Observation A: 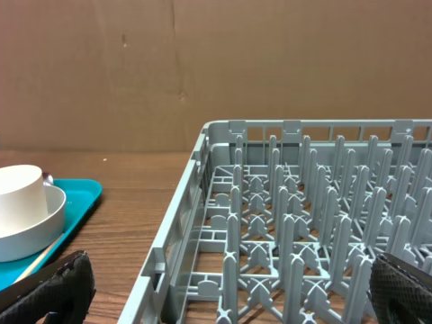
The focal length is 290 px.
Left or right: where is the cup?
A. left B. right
A. left
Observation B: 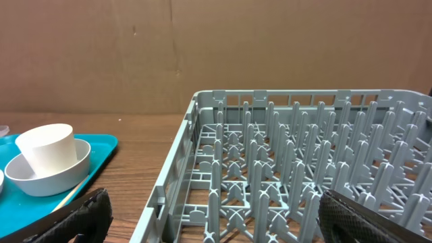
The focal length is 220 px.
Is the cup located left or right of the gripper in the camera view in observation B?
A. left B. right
A. left
